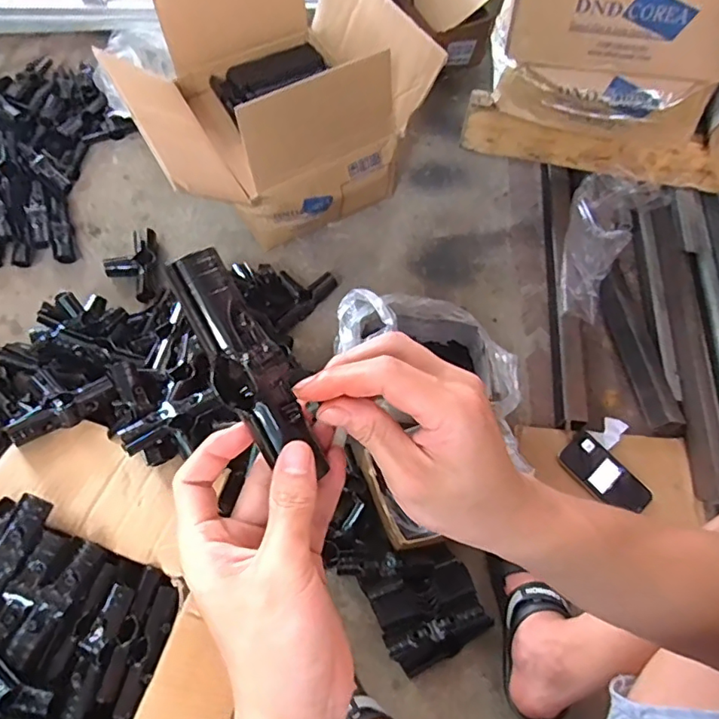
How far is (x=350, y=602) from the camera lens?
0.71 m

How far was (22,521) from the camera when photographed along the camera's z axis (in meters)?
0.57

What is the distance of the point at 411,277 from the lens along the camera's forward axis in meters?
0.98

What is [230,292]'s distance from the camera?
10.83 inches

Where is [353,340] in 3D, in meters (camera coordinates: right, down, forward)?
(-0.008, -0.026, 0.772)

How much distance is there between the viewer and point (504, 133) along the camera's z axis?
3.298 ft

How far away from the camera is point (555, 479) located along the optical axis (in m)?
0.79

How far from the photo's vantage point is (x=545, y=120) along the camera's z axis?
952 millimetres

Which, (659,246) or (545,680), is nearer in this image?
(545,680)

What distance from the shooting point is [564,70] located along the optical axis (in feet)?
2.79

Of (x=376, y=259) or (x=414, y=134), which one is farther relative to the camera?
(x=414, y=134)

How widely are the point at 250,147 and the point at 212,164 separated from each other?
86 mm

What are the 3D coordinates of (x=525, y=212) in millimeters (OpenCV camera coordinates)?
(330, -290, 1086)

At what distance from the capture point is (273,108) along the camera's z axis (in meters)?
0.80

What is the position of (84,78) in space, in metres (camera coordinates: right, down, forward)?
(-0.558, -0.567, 1.133)

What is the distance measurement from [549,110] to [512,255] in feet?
0.79

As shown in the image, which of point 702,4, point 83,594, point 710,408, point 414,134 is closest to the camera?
point 83,594

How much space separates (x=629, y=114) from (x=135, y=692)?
104.3 cm

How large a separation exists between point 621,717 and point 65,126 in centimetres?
124.5

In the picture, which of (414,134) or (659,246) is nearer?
(659,246)

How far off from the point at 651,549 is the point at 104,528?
0.56 meters

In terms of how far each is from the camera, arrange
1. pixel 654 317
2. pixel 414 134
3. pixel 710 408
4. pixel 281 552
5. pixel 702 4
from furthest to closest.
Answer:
pixel 414 134 → pixel 654 317 → pixel 710 408 → pixel 702 4 → pixel 281 552

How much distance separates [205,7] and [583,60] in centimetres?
63.4
